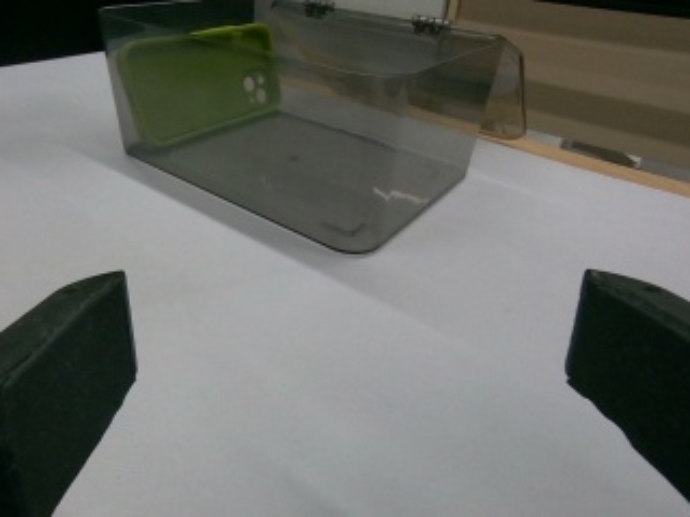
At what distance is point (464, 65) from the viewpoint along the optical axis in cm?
26.5

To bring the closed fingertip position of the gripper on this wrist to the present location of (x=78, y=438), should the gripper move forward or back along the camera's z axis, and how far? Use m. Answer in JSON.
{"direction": "back", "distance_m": 0.045}

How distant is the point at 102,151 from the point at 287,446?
0.946 ft

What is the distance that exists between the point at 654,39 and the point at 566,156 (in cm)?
100.0

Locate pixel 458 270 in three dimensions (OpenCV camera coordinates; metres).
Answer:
(0.062, 0.007, 0.266)

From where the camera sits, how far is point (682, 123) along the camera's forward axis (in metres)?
1.23

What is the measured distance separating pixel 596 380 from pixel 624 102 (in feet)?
4.68

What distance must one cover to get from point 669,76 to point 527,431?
133.7cm

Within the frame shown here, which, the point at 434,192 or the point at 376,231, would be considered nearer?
the point at 376,231

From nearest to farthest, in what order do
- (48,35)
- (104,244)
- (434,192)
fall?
(104,244) → (434,192) → (48,35)

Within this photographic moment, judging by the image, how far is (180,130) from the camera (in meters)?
0.29

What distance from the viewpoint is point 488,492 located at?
0.16 m

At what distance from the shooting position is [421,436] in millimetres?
176

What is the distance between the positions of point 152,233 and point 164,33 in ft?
0.38

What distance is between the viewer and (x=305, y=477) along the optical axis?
0.16 metres

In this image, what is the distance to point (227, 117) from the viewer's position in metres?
0.27

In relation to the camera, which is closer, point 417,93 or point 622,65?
point 417,93

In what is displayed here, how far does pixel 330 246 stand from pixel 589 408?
0.14 meters

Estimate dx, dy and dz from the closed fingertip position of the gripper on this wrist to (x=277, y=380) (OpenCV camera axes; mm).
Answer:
(-28, 41, 76)

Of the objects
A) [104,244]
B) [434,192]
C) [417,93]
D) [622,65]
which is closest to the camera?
[417,93]

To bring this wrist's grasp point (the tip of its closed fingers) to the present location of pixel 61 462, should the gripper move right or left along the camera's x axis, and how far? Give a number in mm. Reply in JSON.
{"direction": "left", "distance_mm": 41}

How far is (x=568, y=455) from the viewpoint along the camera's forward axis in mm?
176

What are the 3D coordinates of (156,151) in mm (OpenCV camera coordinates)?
(-133, -75, 320)

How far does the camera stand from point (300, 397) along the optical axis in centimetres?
18.4

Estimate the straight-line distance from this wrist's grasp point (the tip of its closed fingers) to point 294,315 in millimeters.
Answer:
113

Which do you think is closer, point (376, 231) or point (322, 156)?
point (322, 156)

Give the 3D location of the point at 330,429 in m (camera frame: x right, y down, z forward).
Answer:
(-0.006, 0.064, 0.173)
